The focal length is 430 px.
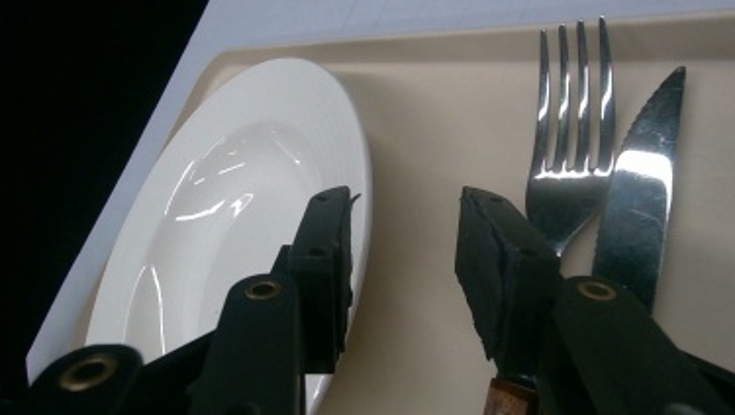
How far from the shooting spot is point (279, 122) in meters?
0.206

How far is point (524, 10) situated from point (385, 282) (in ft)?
0.390

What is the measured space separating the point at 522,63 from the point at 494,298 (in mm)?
103

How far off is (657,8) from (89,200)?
0.540 meters

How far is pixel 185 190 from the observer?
0.251 m

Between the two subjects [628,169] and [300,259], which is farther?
[628,169]

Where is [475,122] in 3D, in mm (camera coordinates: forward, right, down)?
(157, 40, -31)

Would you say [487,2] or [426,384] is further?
[487,2]

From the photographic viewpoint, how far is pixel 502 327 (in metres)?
0.077

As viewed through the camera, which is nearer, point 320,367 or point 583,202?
point 320,367

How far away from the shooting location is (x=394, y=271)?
15.8 centimetres

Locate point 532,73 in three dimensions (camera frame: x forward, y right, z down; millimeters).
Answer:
(148, 57, -47)

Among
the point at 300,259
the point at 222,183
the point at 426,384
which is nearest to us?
the point at 300,259

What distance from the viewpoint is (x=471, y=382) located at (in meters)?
0.124

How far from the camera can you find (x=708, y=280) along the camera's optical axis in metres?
0.096

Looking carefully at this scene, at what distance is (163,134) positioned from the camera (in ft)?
1.339

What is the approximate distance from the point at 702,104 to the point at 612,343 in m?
0.086

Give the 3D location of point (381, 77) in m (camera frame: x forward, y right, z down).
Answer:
(0.204, 0.007, -0.062)

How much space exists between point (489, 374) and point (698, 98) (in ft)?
0.306

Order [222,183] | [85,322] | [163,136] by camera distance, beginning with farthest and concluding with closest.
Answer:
1. [163,136]
2. [85,322]
3. [222,183]

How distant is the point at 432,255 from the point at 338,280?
0.075 metres

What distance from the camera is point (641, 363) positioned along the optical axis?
0.055m

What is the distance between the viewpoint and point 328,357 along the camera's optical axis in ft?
0.257
